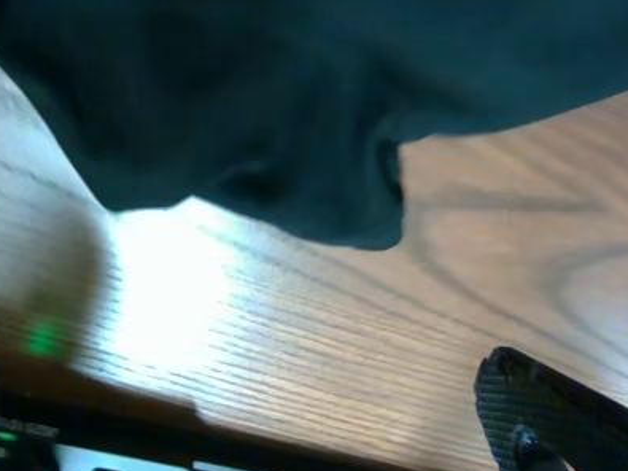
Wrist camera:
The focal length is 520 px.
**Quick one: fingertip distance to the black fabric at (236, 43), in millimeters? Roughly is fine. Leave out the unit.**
138

